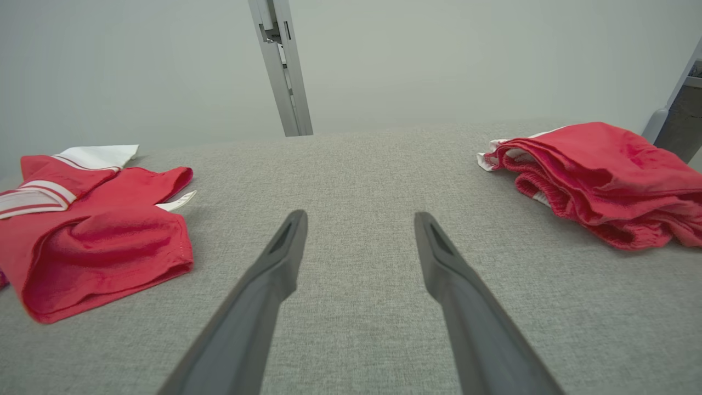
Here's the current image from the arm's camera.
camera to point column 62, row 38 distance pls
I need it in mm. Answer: Its depth is about 575 millimeters.
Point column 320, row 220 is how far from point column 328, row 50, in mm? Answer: About 507 millimeters apart.
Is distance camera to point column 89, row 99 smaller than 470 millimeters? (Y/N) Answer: N
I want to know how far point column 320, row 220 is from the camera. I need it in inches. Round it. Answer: 9 inches from the camera.
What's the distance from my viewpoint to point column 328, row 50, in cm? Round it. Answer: Point column 328, row 50 sits about 61 centimeters away.
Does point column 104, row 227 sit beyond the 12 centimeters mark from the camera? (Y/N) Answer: Y
